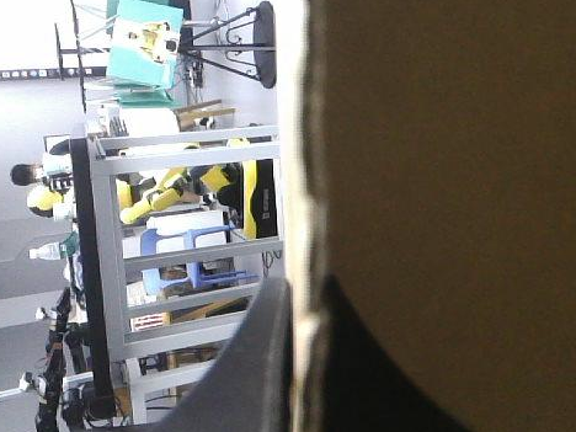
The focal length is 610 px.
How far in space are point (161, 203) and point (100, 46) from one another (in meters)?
0.847

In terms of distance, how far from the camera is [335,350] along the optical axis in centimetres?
8.9

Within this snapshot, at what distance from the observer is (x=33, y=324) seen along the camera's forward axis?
201.27 inches

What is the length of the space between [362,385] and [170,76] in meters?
3.003

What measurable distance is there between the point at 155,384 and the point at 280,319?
1893mm

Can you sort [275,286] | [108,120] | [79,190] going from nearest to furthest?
1. [275,286]
2. [79,190]
3. [108,120]

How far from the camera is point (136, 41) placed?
9.463ft

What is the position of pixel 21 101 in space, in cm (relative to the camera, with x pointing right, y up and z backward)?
(-210.7, 91.1, -481.7)

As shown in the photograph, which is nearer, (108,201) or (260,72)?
(108,201)

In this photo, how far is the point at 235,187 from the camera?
344.6cm

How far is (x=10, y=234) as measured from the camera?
197.71 inches

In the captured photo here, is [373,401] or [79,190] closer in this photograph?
[373,401]

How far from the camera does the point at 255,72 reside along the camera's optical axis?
11.448ft

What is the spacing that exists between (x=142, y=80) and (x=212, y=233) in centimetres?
148.2

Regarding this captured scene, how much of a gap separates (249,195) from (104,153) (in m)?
1.586

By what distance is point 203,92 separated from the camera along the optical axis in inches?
181.11

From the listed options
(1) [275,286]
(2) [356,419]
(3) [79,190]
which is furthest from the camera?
(3) [79,190]

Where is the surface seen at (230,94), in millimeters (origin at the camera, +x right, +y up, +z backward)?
(-392, 835, -4113)

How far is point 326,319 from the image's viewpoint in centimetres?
9.8

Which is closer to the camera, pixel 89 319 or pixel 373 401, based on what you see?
pixel 373 401

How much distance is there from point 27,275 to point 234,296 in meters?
3.079

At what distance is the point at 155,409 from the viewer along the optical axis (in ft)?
6.388

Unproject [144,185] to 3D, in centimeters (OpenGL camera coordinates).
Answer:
(-74.9, 16.3, -319.5)
